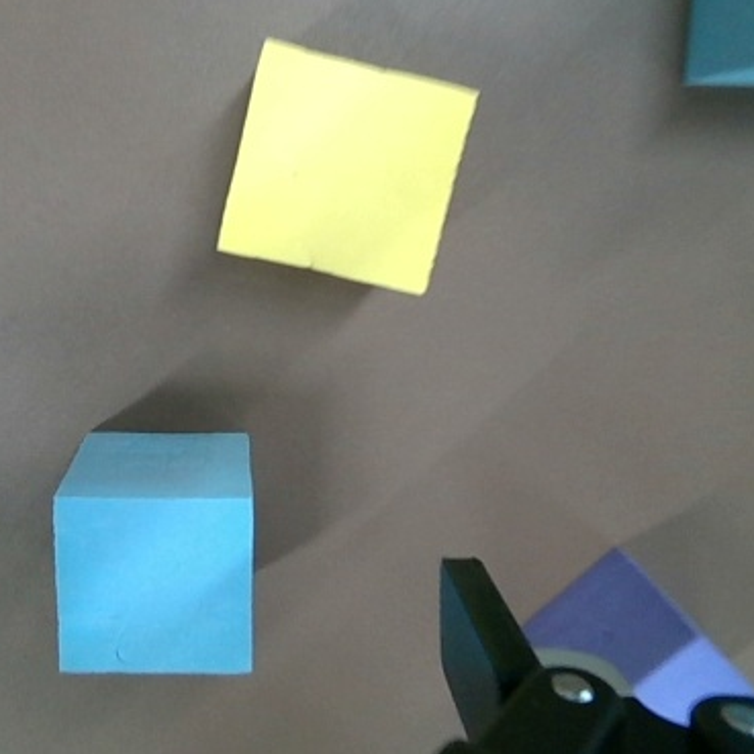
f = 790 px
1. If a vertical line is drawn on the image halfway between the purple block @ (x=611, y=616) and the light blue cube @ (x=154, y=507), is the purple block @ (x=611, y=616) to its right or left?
Right.
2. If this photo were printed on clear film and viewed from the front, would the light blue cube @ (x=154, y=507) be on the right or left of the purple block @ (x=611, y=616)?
Left.
